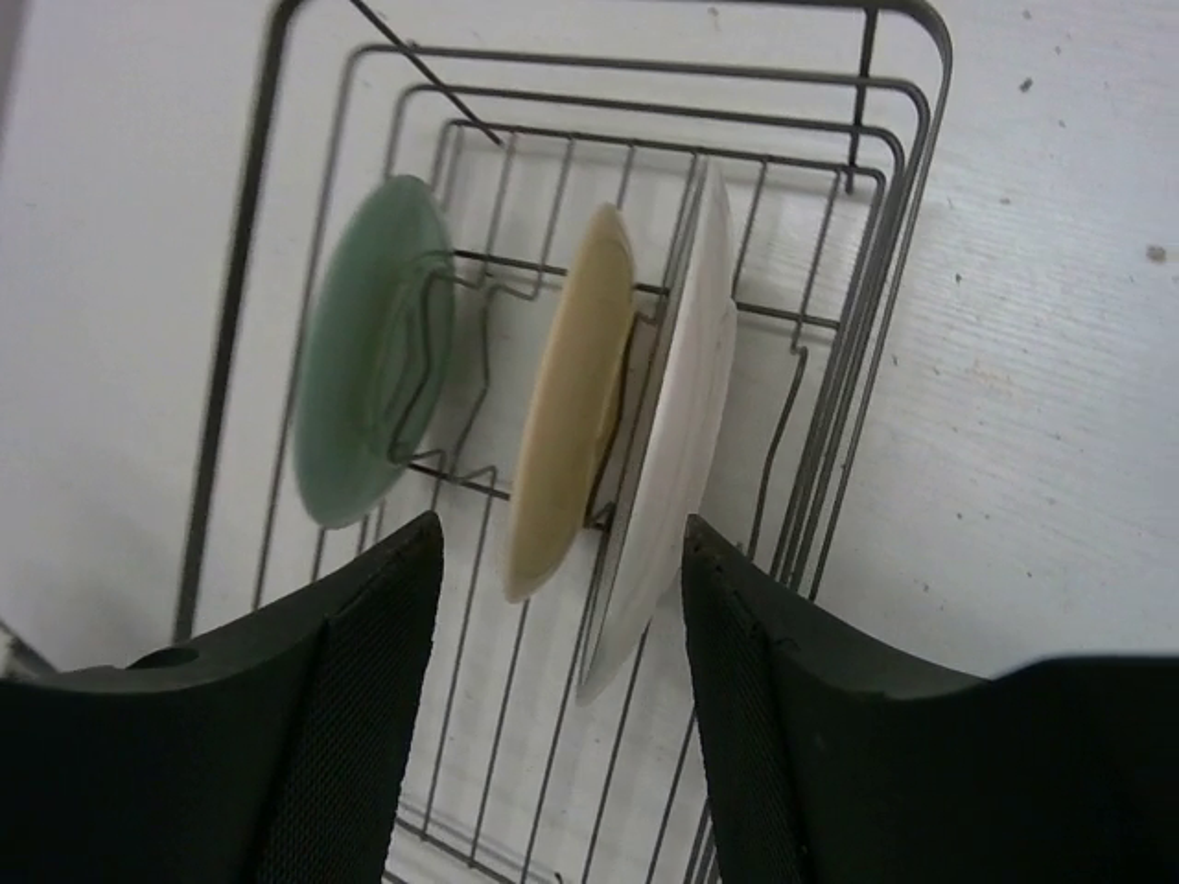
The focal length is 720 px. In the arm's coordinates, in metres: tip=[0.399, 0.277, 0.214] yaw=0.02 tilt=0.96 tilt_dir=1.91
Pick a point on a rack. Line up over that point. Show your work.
Rack: at (513, 137)
Going straight down, the gripper lands at: (750, 493)
Offset right in the image ≈ -0.119 m
Offset up in the image ≈ 0.175 m
Image right, in the arm's axes = (cos(yaw), sin(yaw)) = (cos(0.02), sin(0.02)) = (1.000, 0.020)
Image up, in the arm's axes = (-sin(yaw), cos(yaw)) = (-0.020, 1.000)
Move = offset right × image right + offset up × image up = -0.119 × (1.000, 0.020) + 0.175 × (-0.020, 1.000) = (-0.122, 0.173) m
New position = tip + move = (0.399, 0.277) + (-0.122, 0.173) = (0.277, 0.450) m
Distance to move = √((-0.122)² + 0.173²) = 0.212 m
Lined up before the move (within 0.02 m)? 0.212 ≥ 0.02, so no
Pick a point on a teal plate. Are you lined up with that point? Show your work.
Teal plate: at (382, 323)
Going straight down, the gripper lands at: (750, 493)
Offset right in the image ≈ -0.114 m
Offset up in the image ≈ 0.064 m
Image right, in the arm's axes = (cos(yaw), sin(yaw)) = (cos(0.02), sin(0.02)) = (1.000, 0.020)
Image up, in the arm's axes = (-sin(yaw), cos(yaw)) = (-0.020, 1.000)
Move = offset right × image right + offset up × image up = -0.114 × (1.000, 0.020) + 0.064 × (-0.020, 1.000) = (-0.115, 0.062) m
New position = tip + move = (0.399, 0.277) + (-0.115, 0.062) = (0.284, 0.339) m
Distance to move = √((-0.115)² + 0.062²) = 0.131 m
Lined up (within 0.02 m)? 0.131 ≥ 0.02, so no
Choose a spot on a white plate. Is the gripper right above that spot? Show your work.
White plate: at (677, 459)
Going straight down, the gripper lands at: (750, 493)
Offset right in the image ≈ 0.012 m, ignoring height (the point only appears left of the landing spot because of the viewpoint)
Offset up in the image ≈ 0.016 m
Image right, in the arm's axes = (cos(yaw), sin(yaw)) = (cos(0.02), sin(0.02)) = (1.000, 0.020)
Image up, in the arm's axes = (-sin(yaw), cos(yaw)) = (-0.020, 1.000)
Move = offset right × image right + offset up × image up = 0.012 × (1.000, 0.020) + 0.016 × (-0.020, 1.000) = (0.012, 0.016) m
New position = tip + move = (0.399, 0.277) + (0.012, 0.016) = (0.411, 0.293) m
Distance to move = √(0.012² + 0.016²) = 0.02000 m
Lined up (within 0.02 m)? 0.02000 ≥ 0.02, so no
